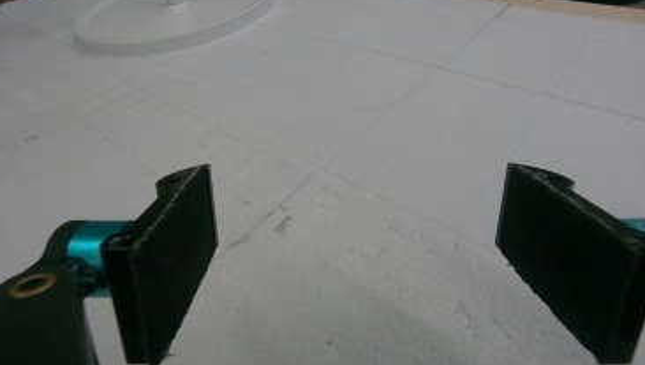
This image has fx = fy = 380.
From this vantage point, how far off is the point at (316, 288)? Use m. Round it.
0.15 meters
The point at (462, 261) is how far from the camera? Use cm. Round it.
15 centimeters
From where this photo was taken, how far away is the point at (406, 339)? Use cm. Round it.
13 centimeters
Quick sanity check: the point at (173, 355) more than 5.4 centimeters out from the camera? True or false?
true
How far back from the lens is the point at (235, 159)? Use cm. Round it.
21 centimeters
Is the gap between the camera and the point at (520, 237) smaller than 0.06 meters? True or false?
false
